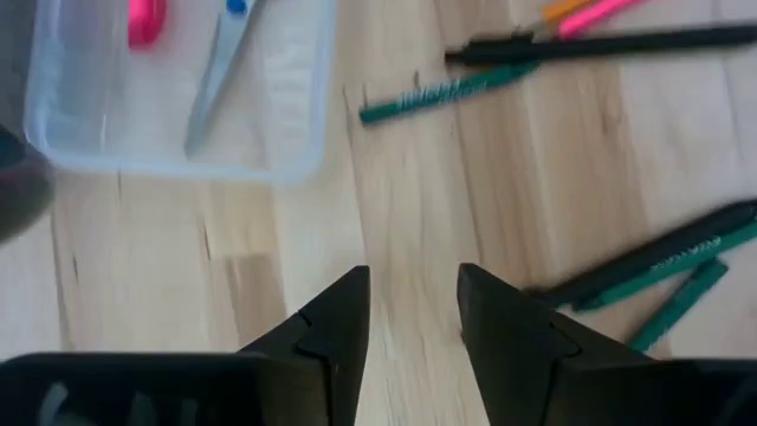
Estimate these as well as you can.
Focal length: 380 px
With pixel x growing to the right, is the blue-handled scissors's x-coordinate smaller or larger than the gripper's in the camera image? Smaller
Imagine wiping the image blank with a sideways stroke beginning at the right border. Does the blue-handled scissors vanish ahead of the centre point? No
